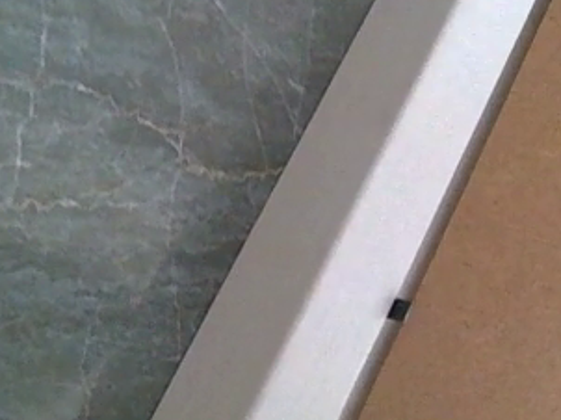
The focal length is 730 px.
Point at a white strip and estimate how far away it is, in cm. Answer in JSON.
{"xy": [452, 10], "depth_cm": 13.7}
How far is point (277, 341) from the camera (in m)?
0.12
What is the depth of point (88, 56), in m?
0.12
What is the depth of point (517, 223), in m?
0.15
